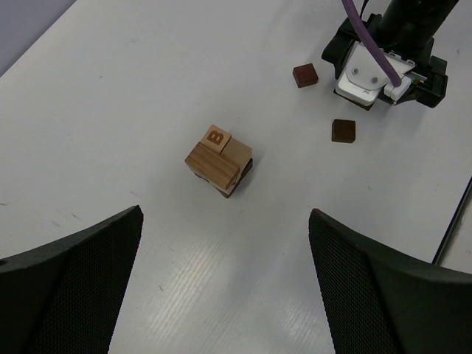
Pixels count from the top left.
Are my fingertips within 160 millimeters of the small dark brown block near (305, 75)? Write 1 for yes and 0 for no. 0
